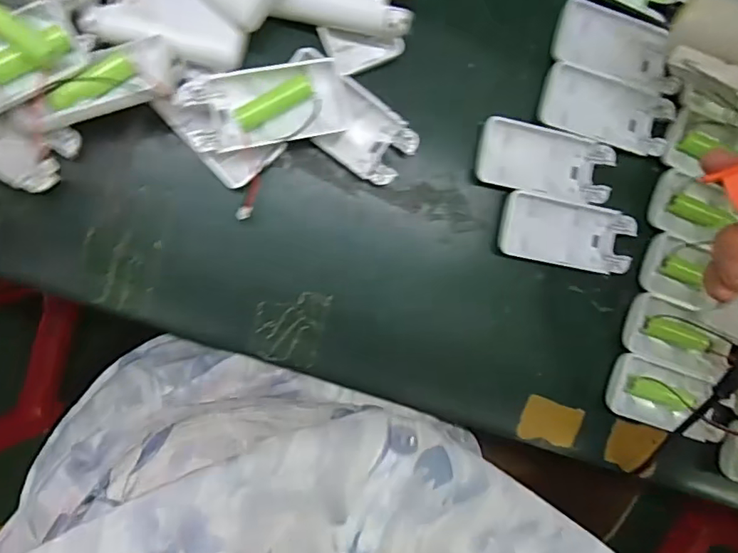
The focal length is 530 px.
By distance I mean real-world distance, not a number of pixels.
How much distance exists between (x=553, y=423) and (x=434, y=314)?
0.122 meters

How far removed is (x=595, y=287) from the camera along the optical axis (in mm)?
380

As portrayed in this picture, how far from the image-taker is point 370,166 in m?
0.347

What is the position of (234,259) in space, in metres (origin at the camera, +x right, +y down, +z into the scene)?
(-0.089, -0.012, 0.347)

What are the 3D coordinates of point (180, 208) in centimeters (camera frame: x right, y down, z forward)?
(-12.1, -4.4, 33.7)

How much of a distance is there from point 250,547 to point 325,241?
0.201m

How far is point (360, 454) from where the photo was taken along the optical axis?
9.04 inches

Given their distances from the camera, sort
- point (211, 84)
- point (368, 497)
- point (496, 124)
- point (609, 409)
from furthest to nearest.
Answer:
point (609, 409)
point (496, 124)
point (211, 84)
point (368, 497)

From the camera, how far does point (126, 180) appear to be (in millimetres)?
329

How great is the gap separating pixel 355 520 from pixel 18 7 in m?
0.324

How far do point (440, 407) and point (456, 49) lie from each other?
0.813 feet

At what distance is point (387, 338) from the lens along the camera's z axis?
363 mm

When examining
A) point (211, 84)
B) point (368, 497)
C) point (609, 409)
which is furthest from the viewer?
point (609, 409)

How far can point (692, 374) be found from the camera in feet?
1.299

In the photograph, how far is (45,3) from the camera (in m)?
0.292

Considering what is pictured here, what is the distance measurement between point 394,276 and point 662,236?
192 mm

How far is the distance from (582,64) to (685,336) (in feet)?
0.691

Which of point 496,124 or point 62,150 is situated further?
point 496,124

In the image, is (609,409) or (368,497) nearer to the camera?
(368,497)

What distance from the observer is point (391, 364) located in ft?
1.196

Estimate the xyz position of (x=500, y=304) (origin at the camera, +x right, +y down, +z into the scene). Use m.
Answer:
(0.093, 0.020, 0.374)

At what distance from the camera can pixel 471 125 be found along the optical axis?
0.364 meters

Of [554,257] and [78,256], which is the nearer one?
[78,256]
